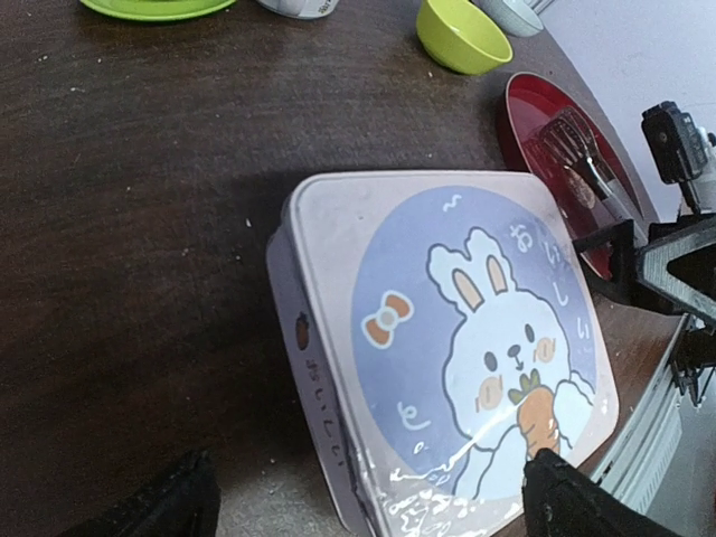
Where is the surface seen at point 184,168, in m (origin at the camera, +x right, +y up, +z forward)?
(-0.104, 0.063, 0.191)

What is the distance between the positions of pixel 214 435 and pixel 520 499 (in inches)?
5.99

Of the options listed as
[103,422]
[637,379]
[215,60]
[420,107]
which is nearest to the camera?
[103,422]

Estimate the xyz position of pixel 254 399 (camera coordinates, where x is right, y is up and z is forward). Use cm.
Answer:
(-5.6, -5.9, 17.3)

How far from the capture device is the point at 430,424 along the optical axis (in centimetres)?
14.3

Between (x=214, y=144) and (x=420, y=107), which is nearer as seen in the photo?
(x=214, y=144)

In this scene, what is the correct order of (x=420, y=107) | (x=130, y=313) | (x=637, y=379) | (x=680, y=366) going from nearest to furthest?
(x=130, y=313)
(x=420, y=107)
(x=637, y=379)
(x=680, y=366)

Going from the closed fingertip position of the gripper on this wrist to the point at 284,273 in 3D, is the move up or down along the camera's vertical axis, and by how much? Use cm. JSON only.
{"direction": "up", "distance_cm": 5.6}

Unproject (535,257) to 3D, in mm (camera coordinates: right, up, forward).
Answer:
(96, 12, 201)

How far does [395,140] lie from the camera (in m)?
0.275

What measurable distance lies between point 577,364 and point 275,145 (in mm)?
228

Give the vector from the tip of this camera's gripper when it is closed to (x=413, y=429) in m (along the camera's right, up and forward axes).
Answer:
(0.017, -0.006, 0.046)

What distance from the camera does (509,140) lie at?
32.5 centimetres

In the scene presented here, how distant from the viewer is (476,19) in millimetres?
350

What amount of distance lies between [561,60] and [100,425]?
2.753ft

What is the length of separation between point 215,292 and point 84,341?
0.236ft

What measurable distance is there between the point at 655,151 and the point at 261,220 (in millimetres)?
267

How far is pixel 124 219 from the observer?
167mm

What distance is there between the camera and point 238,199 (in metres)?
0.201

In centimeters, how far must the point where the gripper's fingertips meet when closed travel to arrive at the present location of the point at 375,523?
5.0

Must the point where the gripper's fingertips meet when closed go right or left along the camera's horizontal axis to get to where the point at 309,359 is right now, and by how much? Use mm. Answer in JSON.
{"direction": "left", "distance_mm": 25}

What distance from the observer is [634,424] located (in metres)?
0.330

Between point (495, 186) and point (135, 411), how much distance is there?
0.223 meters

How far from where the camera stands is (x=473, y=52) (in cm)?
30.0

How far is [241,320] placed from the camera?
0.183 metres

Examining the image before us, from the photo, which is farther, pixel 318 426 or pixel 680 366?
pixel 680 366

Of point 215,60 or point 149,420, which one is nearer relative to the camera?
point 149,420
